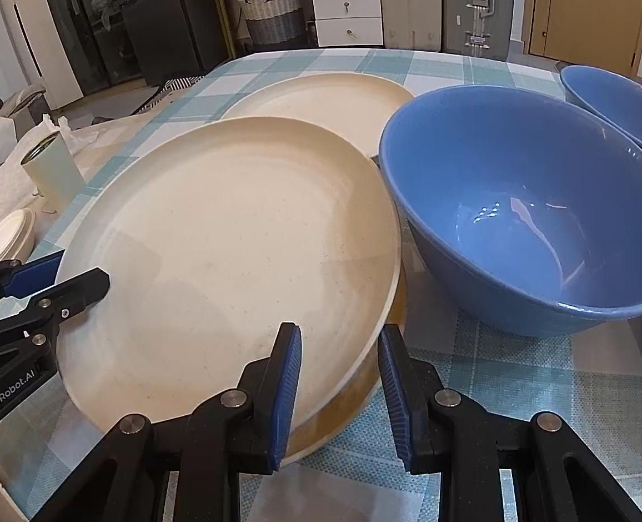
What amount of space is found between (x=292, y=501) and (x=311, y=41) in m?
2.24

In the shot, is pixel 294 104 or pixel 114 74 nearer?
pixel 294 104

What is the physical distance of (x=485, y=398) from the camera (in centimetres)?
15.7

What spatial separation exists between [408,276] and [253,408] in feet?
0.52

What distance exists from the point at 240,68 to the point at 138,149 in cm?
25.1

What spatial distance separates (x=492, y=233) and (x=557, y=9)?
2.61m

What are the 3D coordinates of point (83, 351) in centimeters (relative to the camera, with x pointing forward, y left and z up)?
(12.5, 11.0, -4.2)

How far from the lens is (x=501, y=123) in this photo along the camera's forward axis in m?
0.20

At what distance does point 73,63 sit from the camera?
2.24 m

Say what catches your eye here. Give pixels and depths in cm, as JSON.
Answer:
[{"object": "big blue bowl", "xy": [533, 211], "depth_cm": 20.9}]

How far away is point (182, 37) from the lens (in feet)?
5.89

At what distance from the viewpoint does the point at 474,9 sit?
127.1 centimetres

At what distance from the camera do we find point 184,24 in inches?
67.30

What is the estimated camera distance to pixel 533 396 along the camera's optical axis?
5.95 inches

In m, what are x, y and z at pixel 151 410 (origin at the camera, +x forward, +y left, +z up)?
(0.117, 0.069, -0.061)

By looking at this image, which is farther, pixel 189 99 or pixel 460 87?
pixel 189 99

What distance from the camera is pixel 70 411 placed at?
0.17 meters

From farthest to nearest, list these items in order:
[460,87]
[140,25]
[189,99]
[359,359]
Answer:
[140,25]
[189,99]
[460,87]
[359,359]
